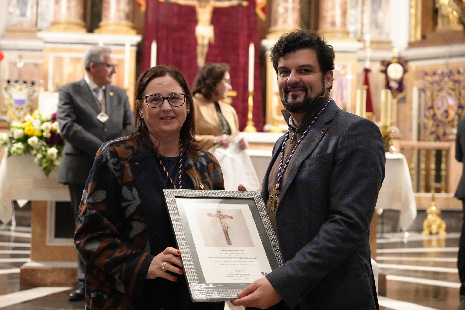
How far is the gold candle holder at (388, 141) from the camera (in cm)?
510.9
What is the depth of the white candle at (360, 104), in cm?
534.8
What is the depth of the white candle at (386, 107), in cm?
518.8
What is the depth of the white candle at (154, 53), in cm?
612.5
